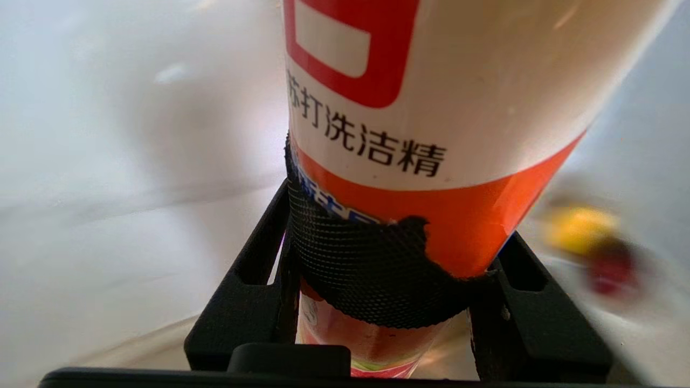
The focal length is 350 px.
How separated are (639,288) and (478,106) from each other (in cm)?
63.8

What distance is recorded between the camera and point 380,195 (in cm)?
6.5

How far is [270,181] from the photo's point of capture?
1.342 feet

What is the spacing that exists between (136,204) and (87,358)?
31.6 centimetres

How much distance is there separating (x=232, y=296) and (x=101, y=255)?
0.406 metres

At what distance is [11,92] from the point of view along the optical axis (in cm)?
26.8

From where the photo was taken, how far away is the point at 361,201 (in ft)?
0.220

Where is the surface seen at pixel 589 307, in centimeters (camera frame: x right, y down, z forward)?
(37.4, 16.8, 53.3)

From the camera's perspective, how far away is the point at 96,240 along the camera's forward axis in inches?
14.97

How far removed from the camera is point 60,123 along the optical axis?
293mm

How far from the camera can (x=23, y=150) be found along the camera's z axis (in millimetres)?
297

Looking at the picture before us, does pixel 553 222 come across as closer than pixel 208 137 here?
No

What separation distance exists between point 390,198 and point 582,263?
62.5 centimetres

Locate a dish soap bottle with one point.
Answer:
(432, 107)

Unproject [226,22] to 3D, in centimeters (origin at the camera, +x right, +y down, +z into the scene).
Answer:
(-9.9, -14.6, 28.6)

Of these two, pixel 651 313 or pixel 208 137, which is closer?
pixel 208 137

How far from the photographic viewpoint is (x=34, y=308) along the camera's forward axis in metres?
0.413
